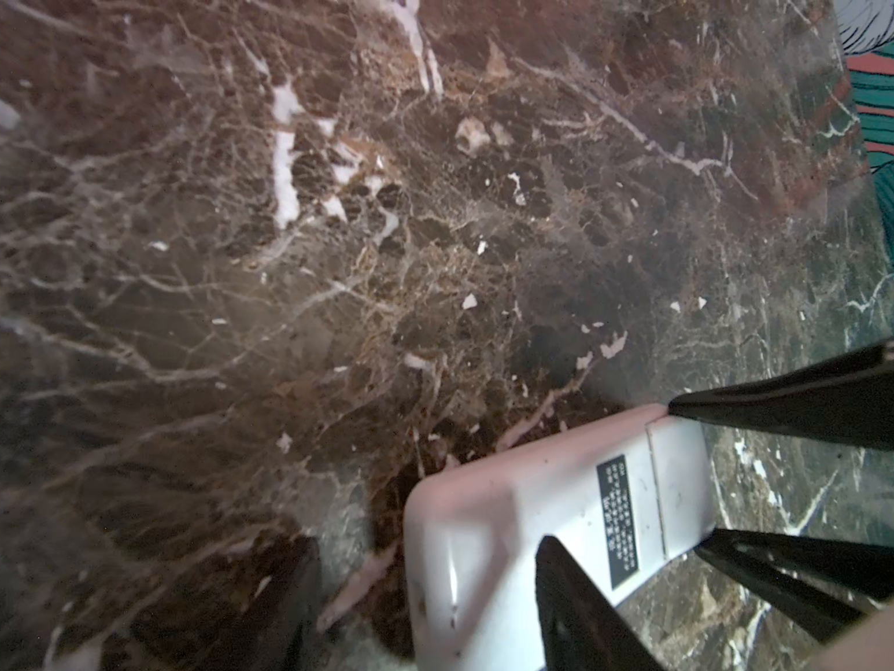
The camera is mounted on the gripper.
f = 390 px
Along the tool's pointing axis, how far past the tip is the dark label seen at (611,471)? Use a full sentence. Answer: The dark label seen at (611,471) lies ahead of the gripper tips, along the gripper axis, by 36 mm.
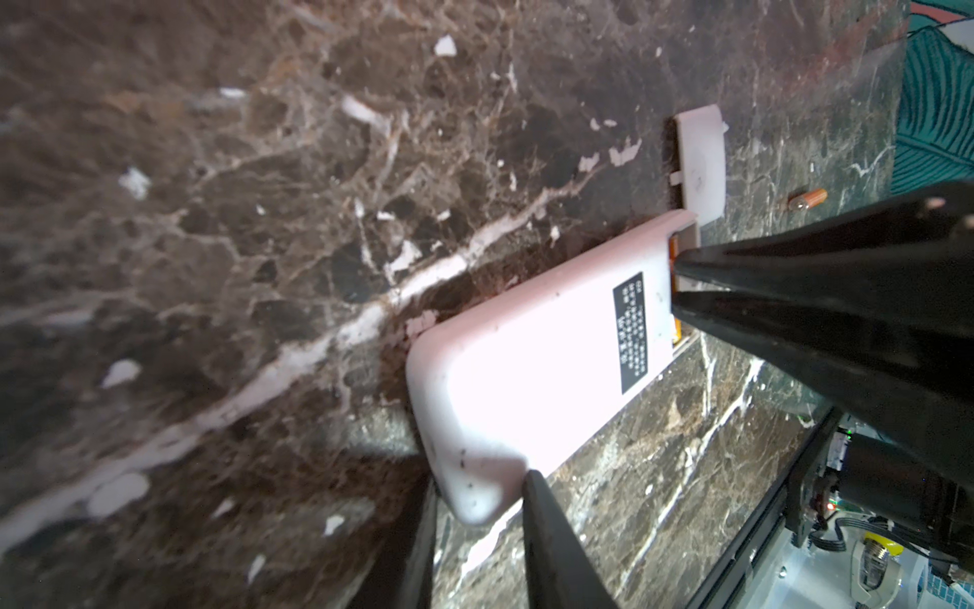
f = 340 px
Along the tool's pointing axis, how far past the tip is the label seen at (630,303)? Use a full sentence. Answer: The label seen at (630,303) lies ahead of the gripper tips, along the gripper axis, by 37 mm.
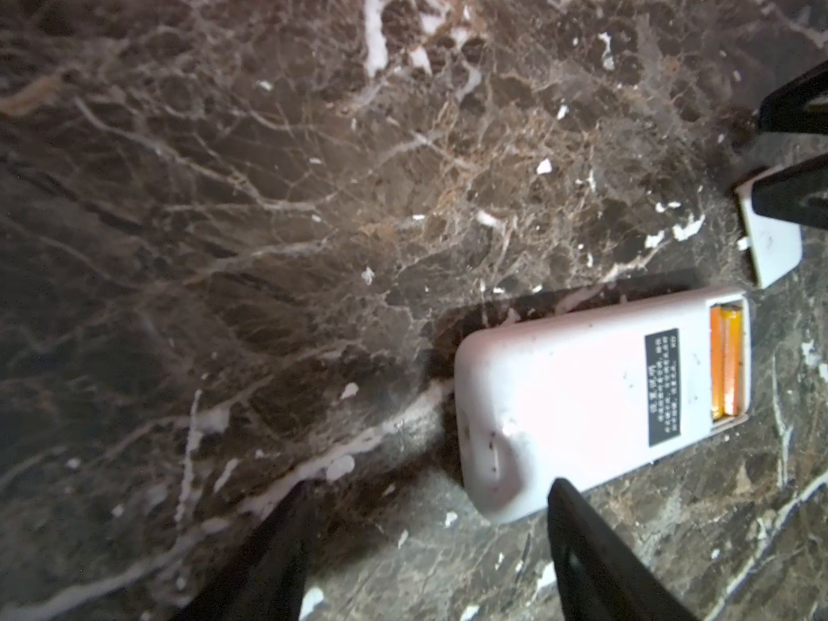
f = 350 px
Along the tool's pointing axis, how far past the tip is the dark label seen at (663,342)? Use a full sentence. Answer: The dark label seen at (663,342) lies ahead of the gripper tips, along the gripper axis, by 40 mm.
